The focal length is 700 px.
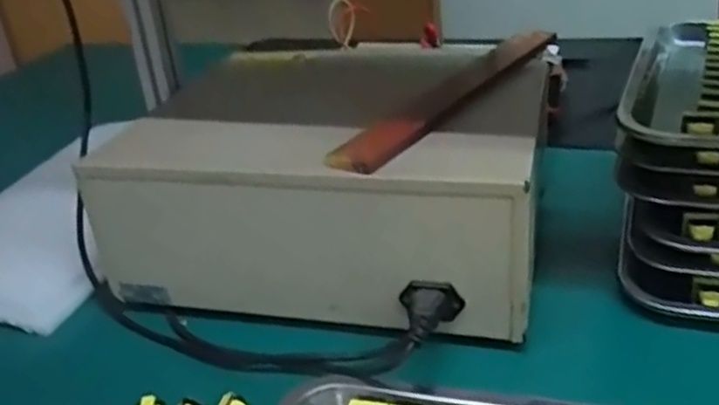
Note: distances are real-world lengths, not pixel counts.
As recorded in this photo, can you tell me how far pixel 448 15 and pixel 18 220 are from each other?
1.90 m

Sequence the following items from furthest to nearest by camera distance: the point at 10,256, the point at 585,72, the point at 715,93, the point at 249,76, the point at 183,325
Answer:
the point at 585,72, the point at 10,256, the point at 249,76, the point at 183,325, the point at 715,93

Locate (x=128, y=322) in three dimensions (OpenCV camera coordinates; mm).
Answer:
(-193, 101, 584)

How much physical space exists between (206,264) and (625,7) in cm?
208.1

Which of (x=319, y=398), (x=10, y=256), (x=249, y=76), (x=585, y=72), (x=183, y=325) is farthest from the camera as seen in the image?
(x=585, y=72)

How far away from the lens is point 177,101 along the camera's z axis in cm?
66.9

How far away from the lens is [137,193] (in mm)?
544

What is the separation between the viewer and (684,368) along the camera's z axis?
577 millimetres

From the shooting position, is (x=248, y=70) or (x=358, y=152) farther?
(x=248, y=70)

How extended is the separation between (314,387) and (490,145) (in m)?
0.21

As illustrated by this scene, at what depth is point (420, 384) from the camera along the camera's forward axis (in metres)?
0.49

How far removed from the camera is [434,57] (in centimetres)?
63.3

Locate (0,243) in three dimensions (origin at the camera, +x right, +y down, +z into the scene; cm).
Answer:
(-37.5, 4.3, 72.8)

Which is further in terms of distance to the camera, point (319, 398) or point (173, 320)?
point (173, 320)

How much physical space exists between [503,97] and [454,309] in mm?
189

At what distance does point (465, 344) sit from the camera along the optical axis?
1.634 feet

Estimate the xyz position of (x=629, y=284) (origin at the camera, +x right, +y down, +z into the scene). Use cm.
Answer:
(21.1, 6.4, 54.4)

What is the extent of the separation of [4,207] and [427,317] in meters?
0.52

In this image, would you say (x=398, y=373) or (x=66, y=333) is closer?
(x=398, y=373)

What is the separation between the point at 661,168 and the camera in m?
0.51

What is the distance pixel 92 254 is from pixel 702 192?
1.591ft

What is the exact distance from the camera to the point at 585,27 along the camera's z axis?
2.34 m

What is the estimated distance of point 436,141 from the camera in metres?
0.51
